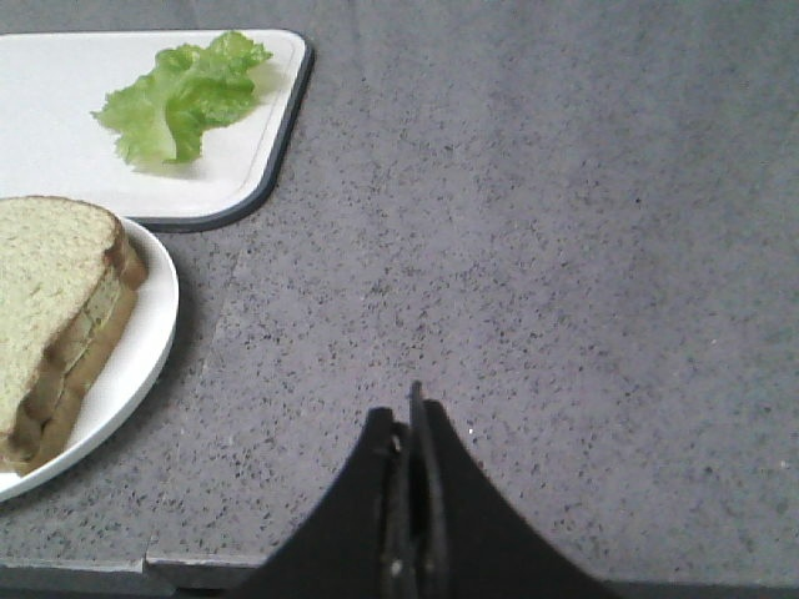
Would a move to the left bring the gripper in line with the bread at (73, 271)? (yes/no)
yes

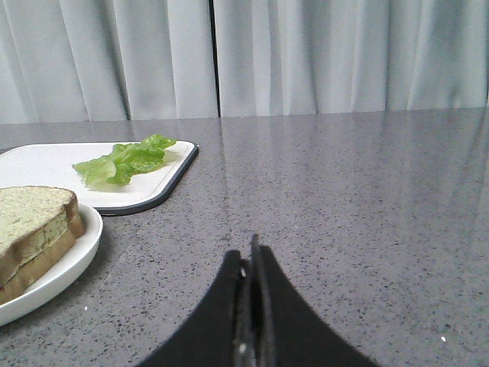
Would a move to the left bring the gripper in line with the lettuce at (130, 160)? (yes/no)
yes

